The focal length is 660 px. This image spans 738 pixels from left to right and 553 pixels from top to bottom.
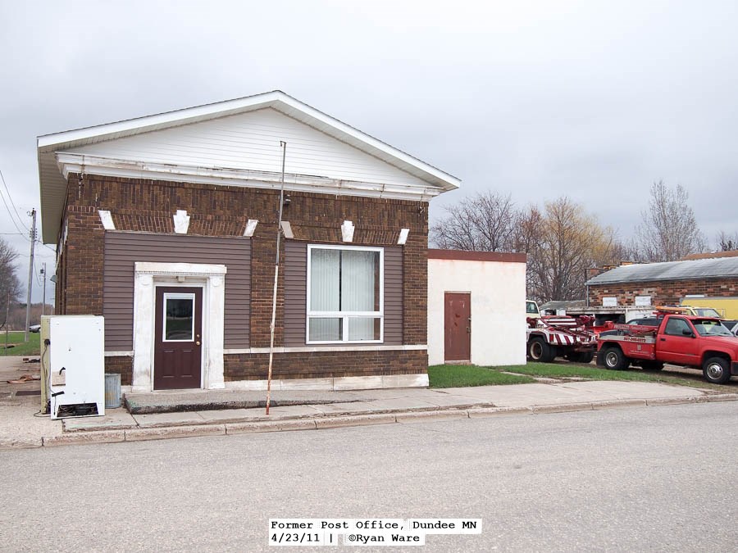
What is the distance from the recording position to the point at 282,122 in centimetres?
1416

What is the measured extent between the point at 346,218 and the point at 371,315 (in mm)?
2252

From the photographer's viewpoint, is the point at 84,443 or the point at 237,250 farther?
the point at 237,250

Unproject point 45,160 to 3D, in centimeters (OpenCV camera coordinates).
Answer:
(-632, -227, 1291)

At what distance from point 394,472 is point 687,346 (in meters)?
13.6

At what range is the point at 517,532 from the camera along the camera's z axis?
5.32 metres

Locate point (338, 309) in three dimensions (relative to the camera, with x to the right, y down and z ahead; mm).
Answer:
(-678, 723, 14578)

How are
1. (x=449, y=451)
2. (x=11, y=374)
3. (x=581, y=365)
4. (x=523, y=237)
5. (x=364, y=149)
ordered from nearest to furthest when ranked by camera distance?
(x=449, y=451) < (x=364, y=149) < (x=11, y=374) < (x=581, y=365) < (x=523, y=237)

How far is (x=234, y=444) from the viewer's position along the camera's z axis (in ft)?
30.6

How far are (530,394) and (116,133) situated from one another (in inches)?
394

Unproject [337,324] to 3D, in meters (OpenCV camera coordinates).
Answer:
(-0.69, 1.05, 14.55)

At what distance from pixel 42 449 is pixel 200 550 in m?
5.23

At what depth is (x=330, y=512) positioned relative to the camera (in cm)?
582

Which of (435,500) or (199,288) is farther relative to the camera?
(199,288)

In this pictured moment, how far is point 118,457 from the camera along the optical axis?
8.40m

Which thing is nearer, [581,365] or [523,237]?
[581,365]

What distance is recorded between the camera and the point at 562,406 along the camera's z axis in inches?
513

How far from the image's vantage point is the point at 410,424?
443 inches

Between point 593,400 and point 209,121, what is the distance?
9.80m

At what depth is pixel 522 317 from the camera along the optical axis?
795 inches

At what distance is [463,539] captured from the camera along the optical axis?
517cm

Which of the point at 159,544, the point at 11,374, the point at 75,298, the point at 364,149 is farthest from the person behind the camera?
the point at 11,374

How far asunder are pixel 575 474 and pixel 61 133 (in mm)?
10329
